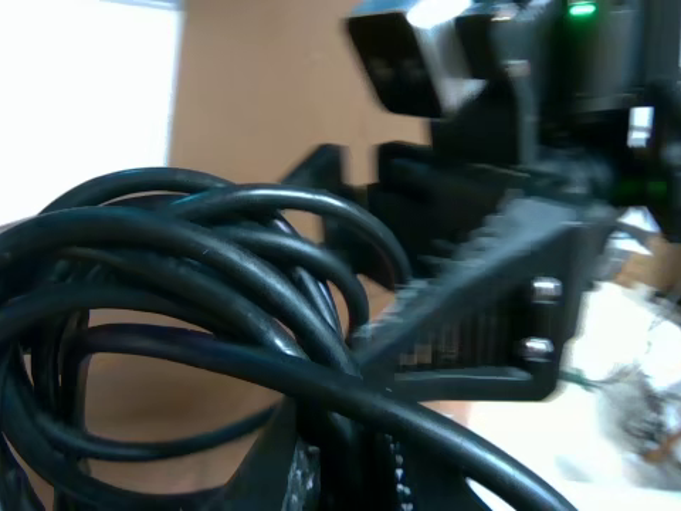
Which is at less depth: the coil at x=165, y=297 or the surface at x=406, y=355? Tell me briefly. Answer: The coil at x=165, y=297, by the look of it.
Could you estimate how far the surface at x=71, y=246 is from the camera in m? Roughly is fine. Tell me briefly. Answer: Maybe 0.08 meters.
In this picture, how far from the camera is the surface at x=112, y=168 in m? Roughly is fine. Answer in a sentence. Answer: I'd say 0.93 meters.
